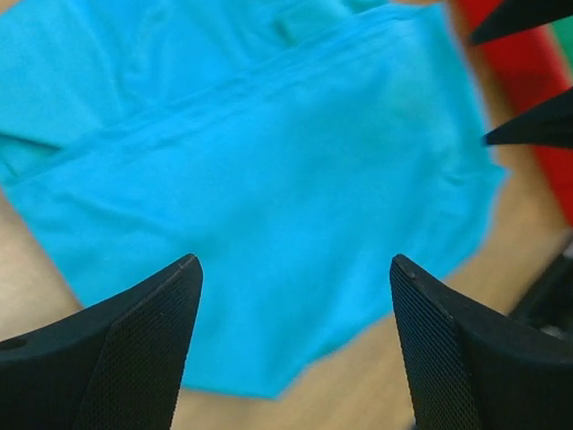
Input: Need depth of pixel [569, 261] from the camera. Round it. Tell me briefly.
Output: The camera sees pixel [569, 261] at a depth of 48 cm.
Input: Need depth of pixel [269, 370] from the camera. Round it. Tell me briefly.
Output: The camera sees pixel [269, 370] at a depth of 30 cm.
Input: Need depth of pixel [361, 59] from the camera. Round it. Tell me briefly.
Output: The camera sees pixel [361, 59] at a depth of 39 cm.
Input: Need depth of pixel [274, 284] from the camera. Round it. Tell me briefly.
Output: The camera sees pixel [274, 284] at a depth of 32 cm.
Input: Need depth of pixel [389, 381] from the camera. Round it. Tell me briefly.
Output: The camera sees pixel [389, 381] at a depth of 36 cm.
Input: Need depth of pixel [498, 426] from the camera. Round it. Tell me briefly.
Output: The camera sees pixel [498, 426] at a depth of 6 cm.
